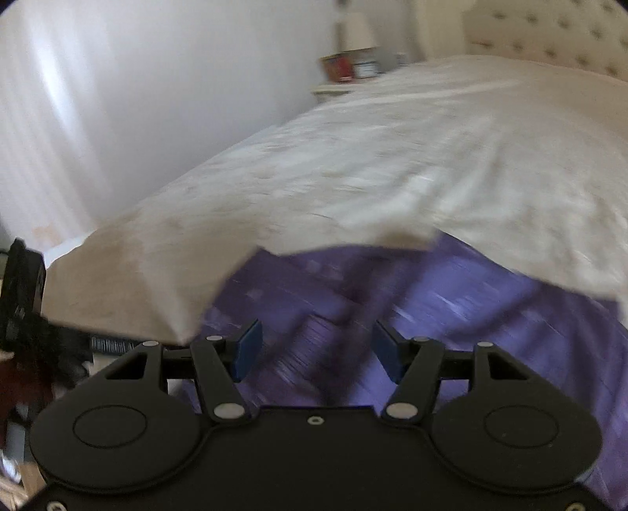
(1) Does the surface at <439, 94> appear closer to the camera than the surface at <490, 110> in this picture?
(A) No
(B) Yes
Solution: A
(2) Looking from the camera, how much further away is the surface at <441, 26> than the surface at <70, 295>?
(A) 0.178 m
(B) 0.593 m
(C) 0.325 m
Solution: B
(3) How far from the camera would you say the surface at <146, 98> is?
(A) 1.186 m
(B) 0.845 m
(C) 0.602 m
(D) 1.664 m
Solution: B
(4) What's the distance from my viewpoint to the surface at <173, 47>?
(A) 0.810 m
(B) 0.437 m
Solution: A
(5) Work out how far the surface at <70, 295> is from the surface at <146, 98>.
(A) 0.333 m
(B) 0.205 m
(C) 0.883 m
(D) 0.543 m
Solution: C
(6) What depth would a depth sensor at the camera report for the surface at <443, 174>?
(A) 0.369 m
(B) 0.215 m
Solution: A
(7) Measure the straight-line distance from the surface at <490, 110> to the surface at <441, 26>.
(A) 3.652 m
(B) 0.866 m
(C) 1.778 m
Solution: B
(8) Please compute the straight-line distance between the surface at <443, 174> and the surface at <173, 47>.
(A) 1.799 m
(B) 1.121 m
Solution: B
